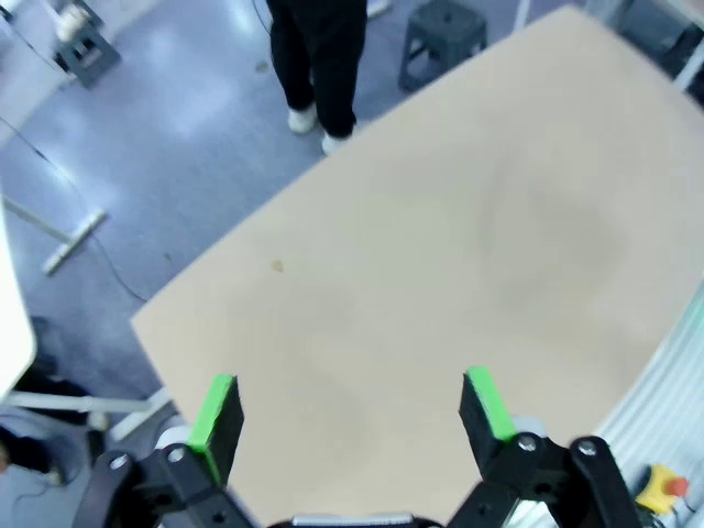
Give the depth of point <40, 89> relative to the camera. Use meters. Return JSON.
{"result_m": 2.368}
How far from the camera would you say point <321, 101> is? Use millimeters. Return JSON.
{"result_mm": 1368}
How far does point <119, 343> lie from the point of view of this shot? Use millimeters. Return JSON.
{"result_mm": 1561}
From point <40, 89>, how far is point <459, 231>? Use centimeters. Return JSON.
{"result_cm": 360.3}
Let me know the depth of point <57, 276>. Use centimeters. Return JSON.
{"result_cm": 172.9}
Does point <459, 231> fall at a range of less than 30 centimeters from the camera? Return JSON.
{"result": false}
